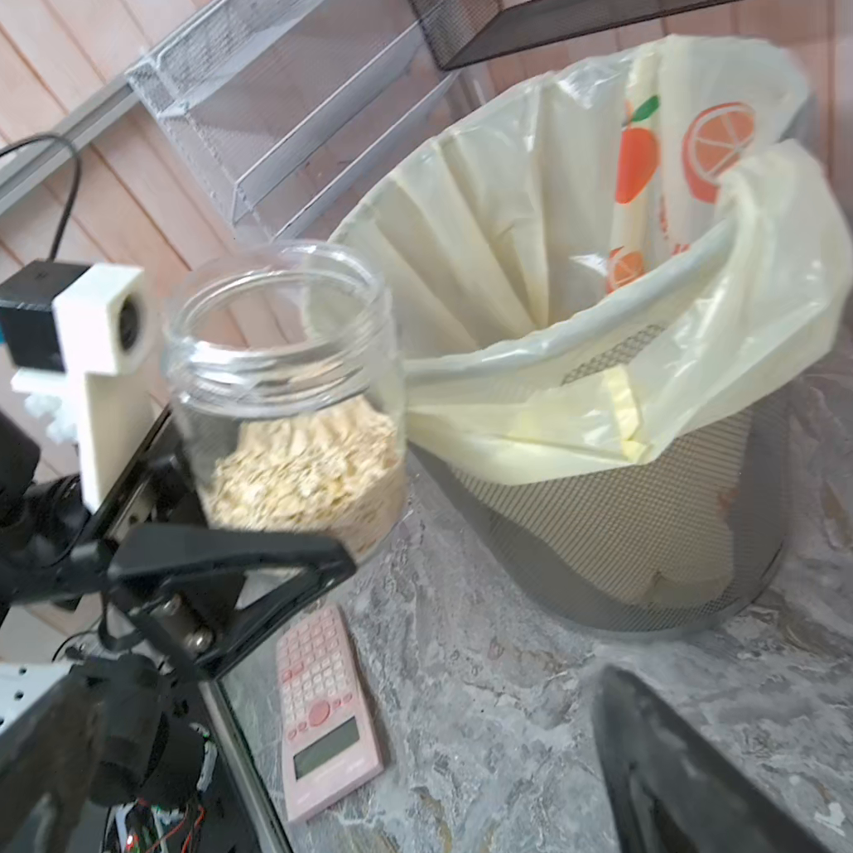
[request] Calculate the tool-frame translation, excluding approach, that aligns the gripper with the jar. (Unit: metres) Count right and up as positive.
[reply] -0.022, 0.005
[request] Are my fingertips within 0.27m of the bag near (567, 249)? (yes/no)
[reply] No.
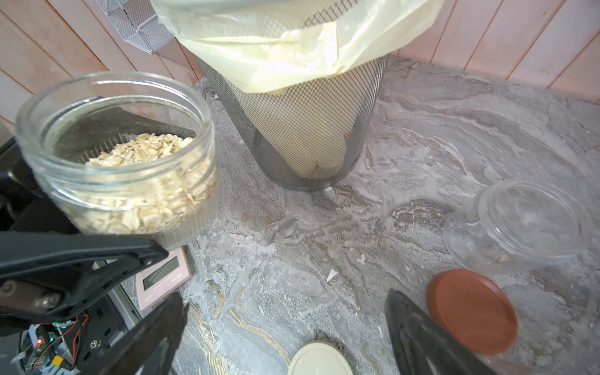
[request] Calculate the tool-frame translation, excluding approach, that aligns the gripper with the terracotta lid near (469, 306). (Unit: metres) Positive means right and up.
[reply] 0.217, -0.145
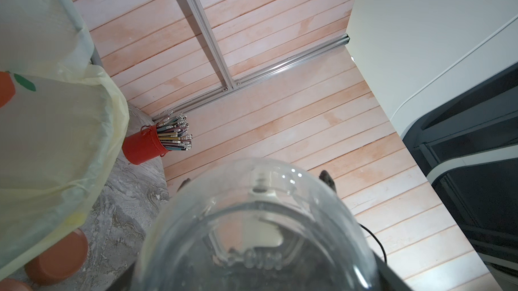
[request] Calculate the tool-frame translation, excluding approach, that aligns the gripper with the terracotta lid near (57, 264). (Unit: metres) Use signs: + is right and up.
[reply] -0.328, -0.227
